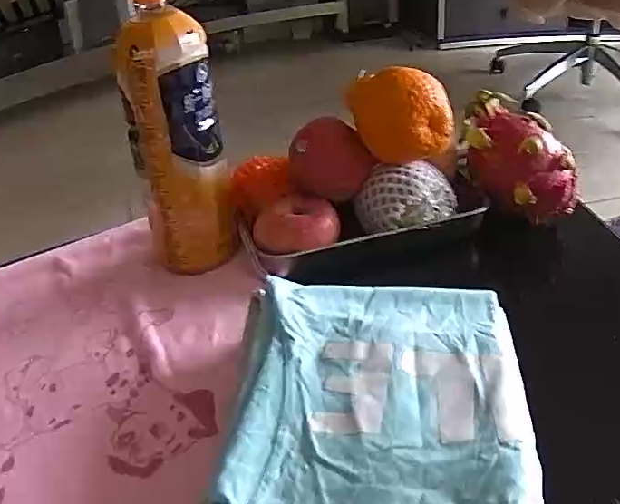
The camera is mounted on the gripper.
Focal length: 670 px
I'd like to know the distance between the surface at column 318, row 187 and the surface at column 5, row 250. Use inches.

46.7in

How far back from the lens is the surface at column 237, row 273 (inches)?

27.1in

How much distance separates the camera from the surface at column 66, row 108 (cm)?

236.2cm

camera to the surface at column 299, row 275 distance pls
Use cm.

65.6cm

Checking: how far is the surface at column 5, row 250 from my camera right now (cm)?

157.6cm

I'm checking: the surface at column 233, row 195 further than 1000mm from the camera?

No

